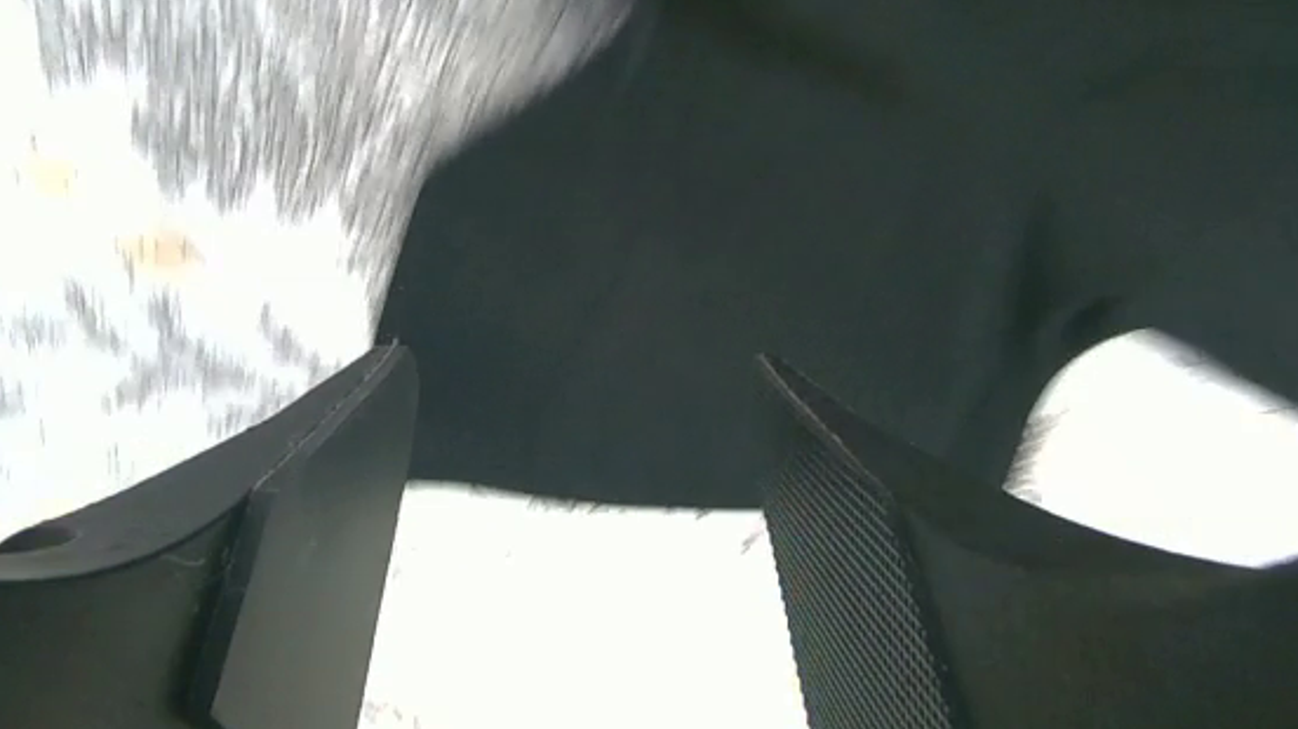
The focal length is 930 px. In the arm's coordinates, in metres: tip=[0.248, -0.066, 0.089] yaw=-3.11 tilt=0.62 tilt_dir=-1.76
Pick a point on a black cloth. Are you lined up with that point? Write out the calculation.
Black cloth: pixel (972, 90)
Where the gripper would land if it went straight down: (530, 252)
Error right in the image ≈ 0.105 m
Error up in the image ≈ 0.038 m
Image right, in the arm's axes = (cos(yaw), sin(yaw)) = (cos(-3.11), sin(-3.11)) = (-1.000, -0.032)
Image up, in the arm's axes = (-sin(yaw), cos(yaw)) = (0.032, -1.000)
Move = error right × image right + error up × image up = 0.105 × (-1.000, -0.032) + 0.038 × (0.032, -1.000) = (-0.104, -0.041) m
Target = tip + move = (0.248, -0.066) + (-0.104, -0.041) = (0.144, -0.107) m
Length of the move = √((-0.104)² + (-0.041)²) = 0.112 m
Lined up (within 0.02 m)? 0.112 ≥ 0.02, so no
